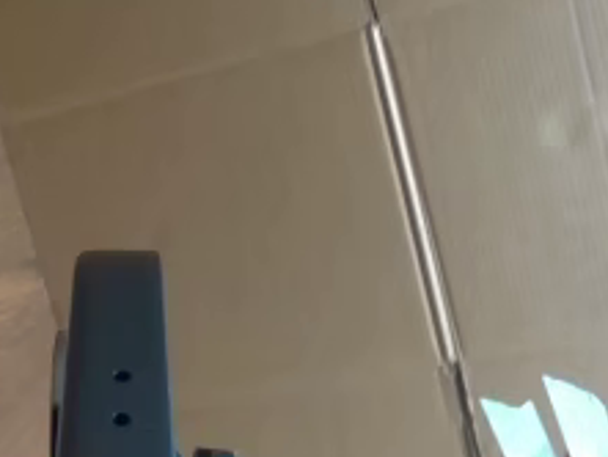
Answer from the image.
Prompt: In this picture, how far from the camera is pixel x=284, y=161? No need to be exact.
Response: 1001 millimeters

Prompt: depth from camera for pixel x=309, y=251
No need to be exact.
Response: 1018 millimeters

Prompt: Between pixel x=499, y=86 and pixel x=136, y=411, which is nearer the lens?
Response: Pixel x=136, y=411

